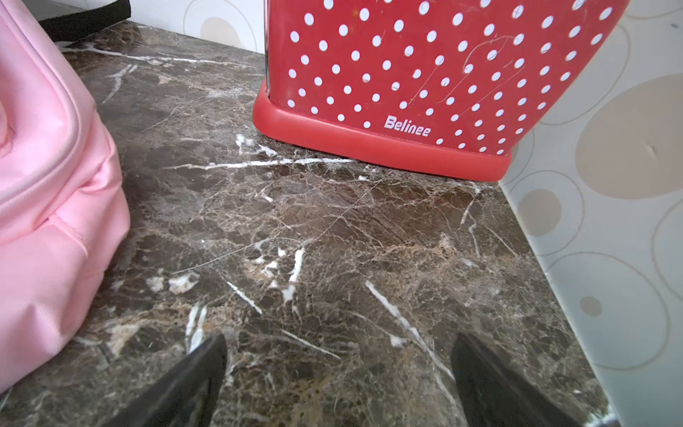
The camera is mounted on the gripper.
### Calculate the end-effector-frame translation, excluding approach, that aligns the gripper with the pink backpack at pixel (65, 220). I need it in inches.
Left 5.7 inches and up 1.1 inches.

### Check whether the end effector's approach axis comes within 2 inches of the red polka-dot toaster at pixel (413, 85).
Nope.

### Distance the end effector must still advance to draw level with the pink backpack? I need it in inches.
Around 1.8 inches.

